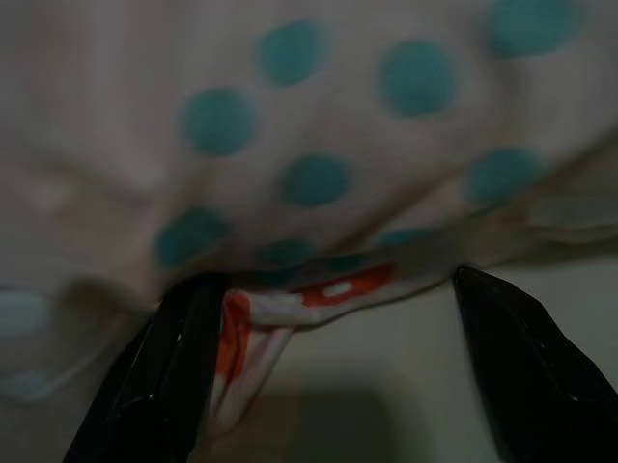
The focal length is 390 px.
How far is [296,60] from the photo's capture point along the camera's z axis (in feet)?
0.220

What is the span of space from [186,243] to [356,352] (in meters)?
0.059

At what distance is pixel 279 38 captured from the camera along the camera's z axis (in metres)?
0.067

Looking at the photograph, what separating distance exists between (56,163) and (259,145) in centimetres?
3.9

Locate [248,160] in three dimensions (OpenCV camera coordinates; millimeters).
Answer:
(-11, -12, 71)

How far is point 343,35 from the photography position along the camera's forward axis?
0.066 m

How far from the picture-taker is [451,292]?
0.114m

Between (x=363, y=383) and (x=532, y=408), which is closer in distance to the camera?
(x=532, y=408)

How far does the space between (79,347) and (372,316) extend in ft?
0.245

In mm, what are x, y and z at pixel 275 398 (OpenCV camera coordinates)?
(-9, 48, 110)

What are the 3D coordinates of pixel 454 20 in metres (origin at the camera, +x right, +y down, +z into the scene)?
(0.024, -0.035, 0.065)

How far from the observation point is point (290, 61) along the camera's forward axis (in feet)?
0.221

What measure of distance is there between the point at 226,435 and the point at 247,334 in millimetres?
27

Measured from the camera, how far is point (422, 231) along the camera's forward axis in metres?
0.083

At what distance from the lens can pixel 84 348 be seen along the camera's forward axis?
0.085 meters

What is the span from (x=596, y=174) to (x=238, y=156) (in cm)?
6.8

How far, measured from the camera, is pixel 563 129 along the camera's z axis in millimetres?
70

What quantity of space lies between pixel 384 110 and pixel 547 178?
0.035 meters

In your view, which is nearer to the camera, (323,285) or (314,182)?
(314,182)

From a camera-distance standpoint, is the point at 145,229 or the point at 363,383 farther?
the point at 363,383

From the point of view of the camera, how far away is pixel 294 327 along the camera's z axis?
0.373ft
